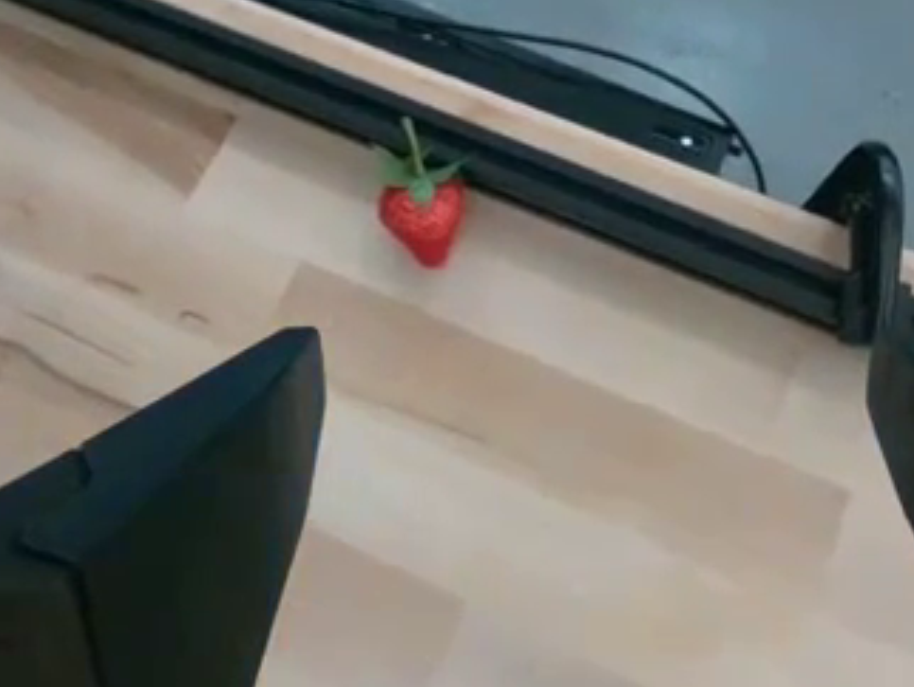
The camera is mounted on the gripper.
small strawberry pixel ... (421, 214)
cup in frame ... No
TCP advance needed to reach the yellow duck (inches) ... Can't see any yellow duck
